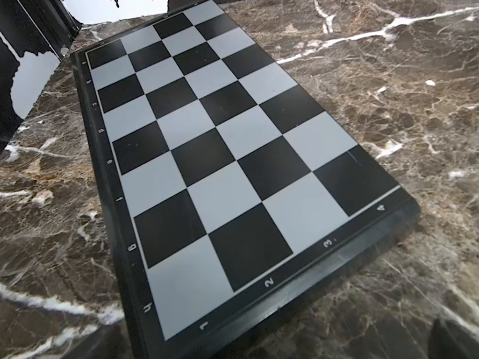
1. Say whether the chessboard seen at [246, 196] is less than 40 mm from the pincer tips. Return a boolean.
false
